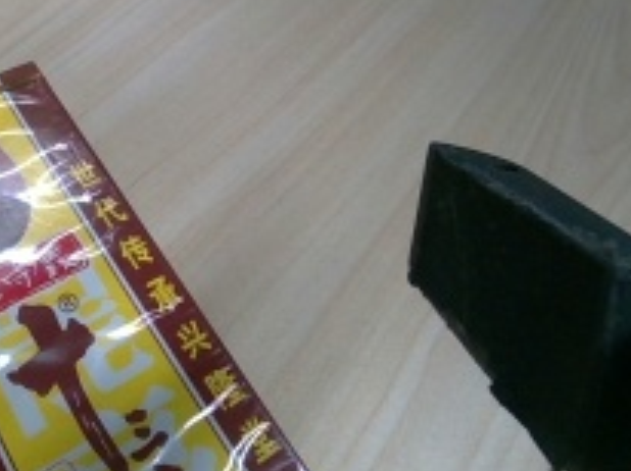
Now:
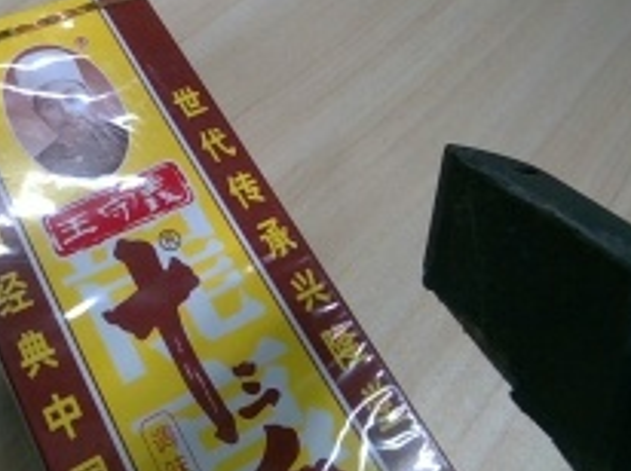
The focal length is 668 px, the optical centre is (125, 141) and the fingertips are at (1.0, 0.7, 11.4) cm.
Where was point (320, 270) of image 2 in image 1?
[203, 321]
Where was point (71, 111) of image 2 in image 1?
out of view
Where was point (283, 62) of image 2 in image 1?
[178, 128]
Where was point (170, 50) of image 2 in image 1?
[67, 127]
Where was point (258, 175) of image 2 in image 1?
[148, 238]
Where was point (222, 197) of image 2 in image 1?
[114, 260]
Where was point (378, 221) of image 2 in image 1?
[265, 269]
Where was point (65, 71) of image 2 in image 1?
out of view
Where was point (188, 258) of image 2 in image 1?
[84, 318]
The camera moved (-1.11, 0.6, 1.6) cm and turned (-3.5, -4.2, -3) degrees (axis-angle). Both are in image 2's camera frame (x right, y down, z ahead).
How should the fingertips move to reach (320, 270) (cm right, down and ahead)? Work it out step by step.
Match in image 1: (203, 321)
Lens distortion: small
Without the rotation = (203, 321) rotated by (3.5, 4.2, 3) degrees = (243, 285)
Disparity in x = 243 − 320 = -77 px
Pixels from centre = 243 − 125 = 118 px
Depth = (focal length × move right − pixels from centre × move ahead) / disparity = (668 × (-1.11) − 118 × 1.6) / (-77) = (-741.48 − 188.8) / (-77) = -930.28 / (-77) = 12.1 cm
Right of the camera = (x − centre x) × depth / focal length = (320 − 125) × 12.1 / 668 = 3.5 cm
Down from the camera = (y − centre y) × depth / focal length = (270 − 141) × 12.1 / 668 = 2.3 cm
From the fingertips = (right, down, depth) − fingertips = (3.5, 2.3, 12.1) − (1.0, 0.7, 11.4) = (2.5, 1.6, 0.7) cm
If I closed now, would that point be between the fingertips? maybe
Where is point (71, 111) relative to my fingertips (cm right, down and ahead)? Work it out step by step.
Match in image 1: out of view, so can't triangulate
Estimated depth ≈ 13.3 cm
Right of the camera = (x − centre x) × depth / focal length = (71 − 125) × 13.3 / 668 = -1.1 cm
Down from the camera = (y − centre y) × depth / focal length = (111 − 141) × 13.3 / 668 = -0.6 cm
From the fingertips = (right, down, depth) − fingertips = (-1.1, -0.6, 13.3) − (1.0, 0.7, 11.4) = (-2.1, -1.3, 1.9) cm
If I closed now, would that point be between the fingertips? no
